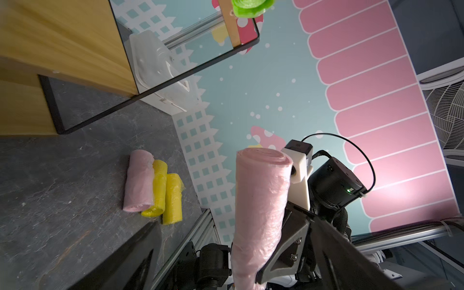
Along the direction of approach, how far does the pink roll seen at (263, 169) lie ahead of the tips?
4.9 cm in the pointing direction.
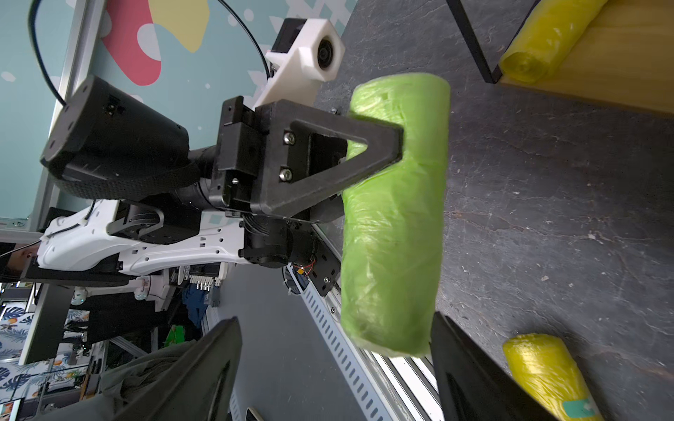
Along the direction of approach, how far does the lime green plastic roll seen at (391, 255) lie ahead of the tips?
2.7 cm in the pointing direction.
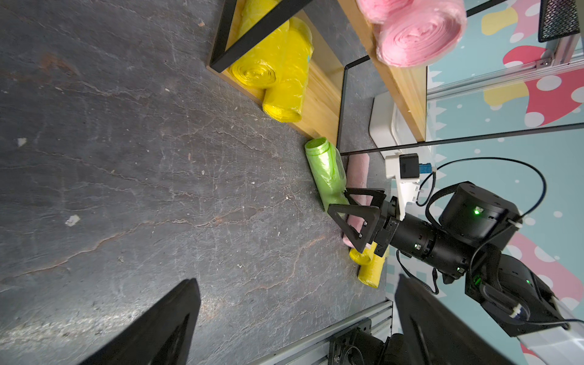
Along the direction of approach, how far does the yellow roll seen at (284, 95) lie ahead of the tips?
22.7 cm in the pointing direction.
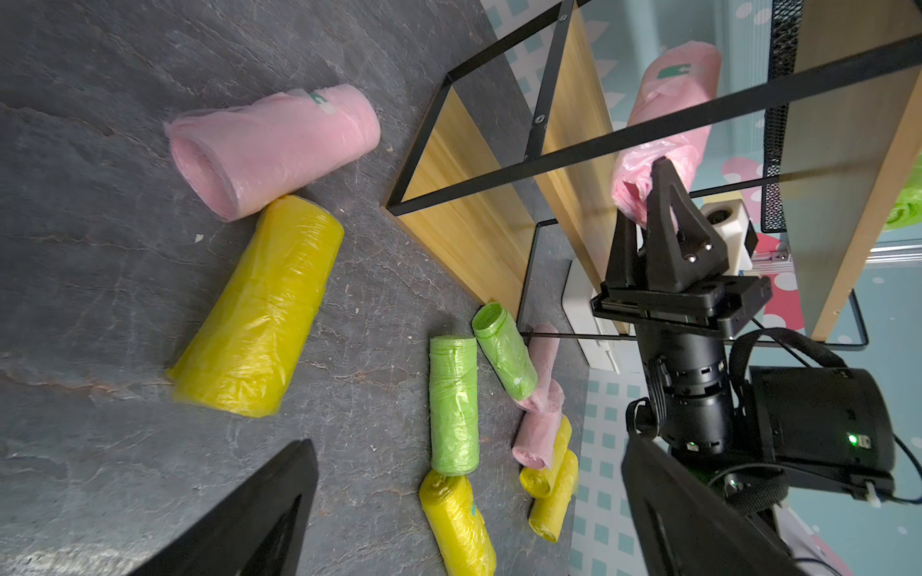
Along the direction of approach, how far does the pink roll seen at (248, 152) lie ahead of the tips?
14.0 cm in the pointing direction.
